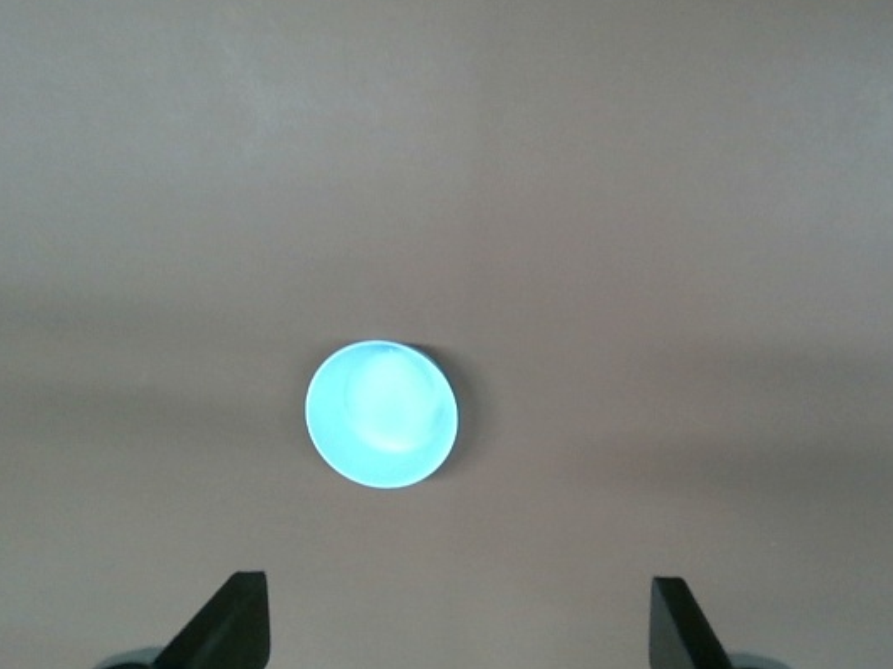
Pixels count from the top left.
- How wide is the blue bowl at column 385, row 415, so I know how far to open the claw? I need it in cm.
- Roughly 12 cm.
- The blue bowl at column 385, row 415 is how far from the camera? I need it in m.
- About 0.55 m from the camera.
